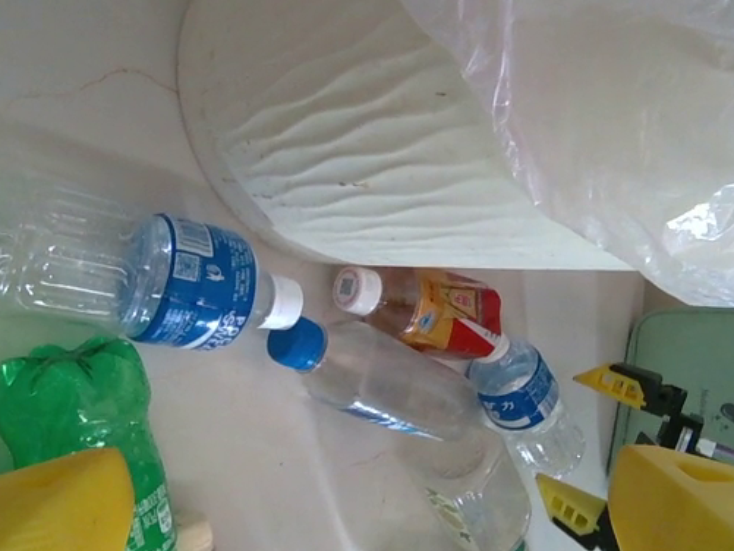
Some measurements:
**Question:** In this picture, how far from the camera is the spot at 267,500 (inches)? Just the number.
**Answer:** 14

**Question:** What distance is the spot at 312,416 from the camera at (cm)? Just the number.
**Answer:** 38

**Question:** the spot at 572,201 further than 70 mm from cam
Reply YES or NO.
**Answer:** YES.

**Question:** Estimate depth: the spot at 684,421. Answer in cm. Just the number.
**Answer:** 44

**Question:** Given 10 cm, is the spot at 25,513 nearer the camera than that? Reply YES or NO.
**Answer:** YES.

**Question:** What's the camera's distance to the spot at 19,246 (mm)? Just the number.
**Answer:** 213

